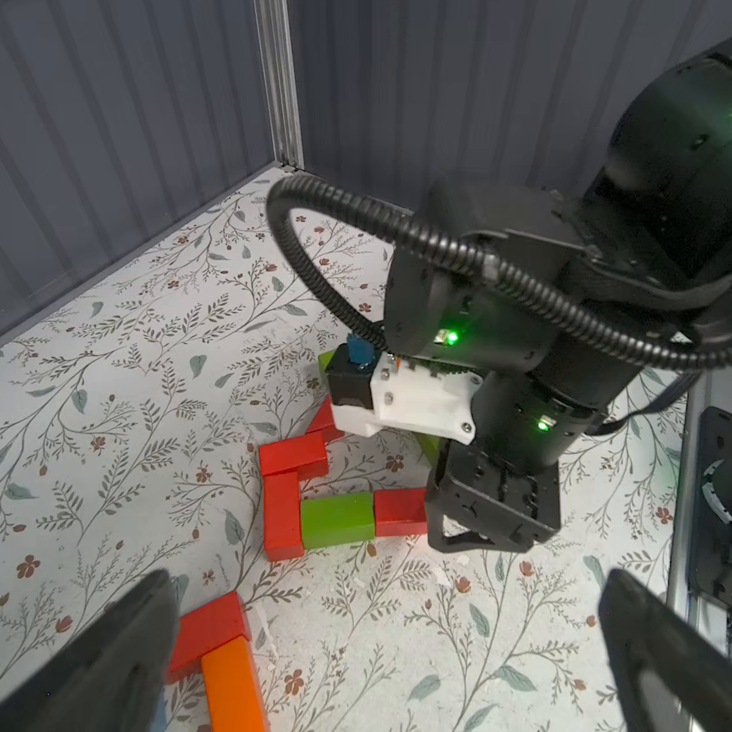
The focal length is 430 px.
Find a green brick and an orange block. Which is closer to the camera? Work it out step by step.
Green brick: at (336, 520), depth ~ 35.8 cm
Orange block: at (233, 690), depth ~ 28.3 cm
Depths: 28.3 < 35.8
Closer to the camera: orange block
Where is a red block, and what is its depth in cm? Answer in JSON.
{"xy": [396, 504], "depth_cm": 37.0}
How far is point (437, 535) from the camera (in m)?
0.289
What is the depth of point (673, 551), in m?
0.380
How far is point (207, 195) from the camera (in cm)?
73.1
